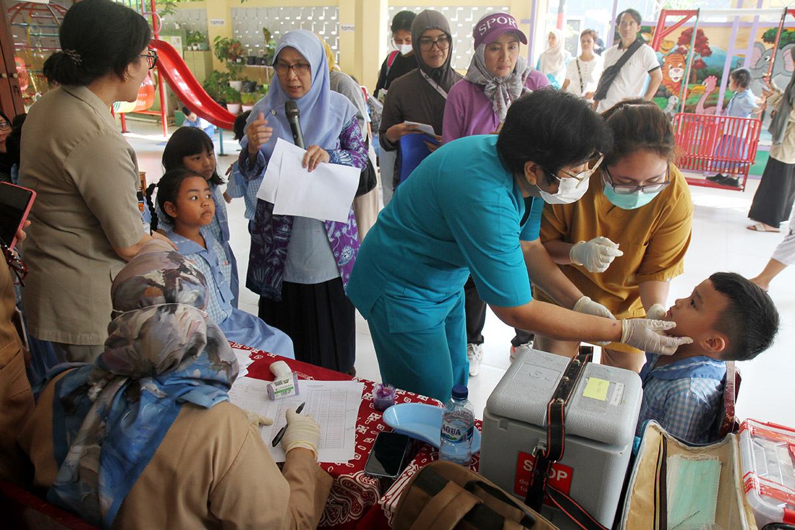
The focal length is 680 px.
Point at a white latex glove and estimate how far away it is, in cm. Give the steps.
Pixel: (651, 336)
Edges: (621, 328), (689, 343)
Span in pixels = √((689 − 621)² + (343 − 328)²) = 70 px
Real span ≈ 15.6 cm
Depth = focal length × real span ÷ span in pixels = 680 × 15.6 ÷ 70 = 151.5 cm
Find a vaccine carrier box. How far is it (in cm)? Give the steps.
Pixel: (582, 425)
Edges: (492, 393), (627, 466)
Span in pixels = √((627 − 492)² + (466 − 393)²) = 153 px
Real span ≈ 26.6 cm
Depth = focal length × real span ÷ span in pixels = 680 × 26.6 ÷ 153 = 118.2 cm
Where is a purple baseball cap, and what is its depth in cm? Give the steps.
Pixel: (495, 28)
Edges: (472, 31), (519, 26)
Span in pixels = √((519 − 472)² + (31 − 26)²) = 47 px
Real span ≈ 17.3 cm
Depth = focal length × real span ÷ span in pixels = 680 × 17.3 ÷ 47 = 250.3 cm
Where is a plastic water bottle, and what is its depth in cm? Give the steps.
Pixel: (457, 427)
Edges: (455, 462), (460, 384)
Span in pixels = √((460 − 455)² + (462 − 384)²) = 78 px
Real span ≈ 15.6 cm
Depth = focal length × real span ÷ span in pixels = 680 × 15.6 ÷ 78 = 136.0 cm
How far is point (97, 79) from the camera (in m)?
1.647
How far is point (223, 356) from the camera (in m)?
1.235
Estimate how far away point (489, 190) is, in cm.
144.3
